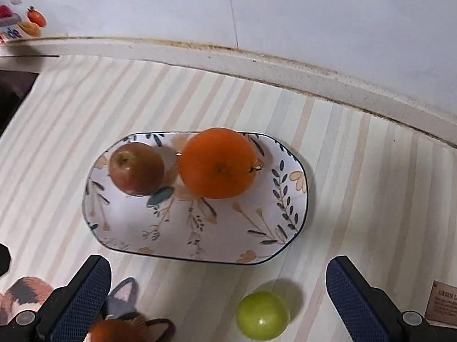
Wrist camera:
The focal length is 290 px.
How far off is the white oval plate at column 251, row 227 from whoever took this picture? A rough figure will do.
Around 0.32 m.

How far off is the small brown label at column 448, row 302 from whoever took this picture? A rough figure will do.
Around 0.24 m.

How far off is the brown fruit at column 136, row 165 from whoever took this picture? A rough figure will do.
Around 0.31 m.

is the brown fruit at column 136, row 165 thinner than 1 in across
No.

